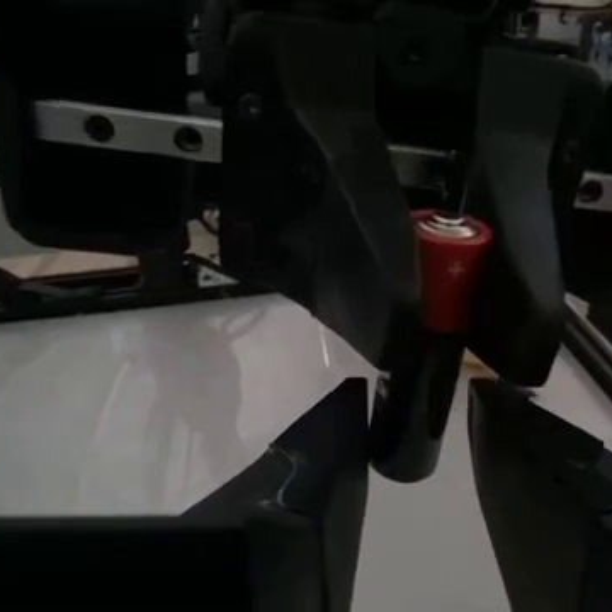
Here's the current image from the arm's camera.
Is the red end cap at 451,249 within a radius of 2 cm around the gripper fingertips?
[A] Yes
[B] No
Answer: [B] No
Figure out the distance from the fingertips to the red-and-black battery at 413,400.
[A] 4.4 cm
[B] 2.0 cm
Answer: [B] 2.0 cm
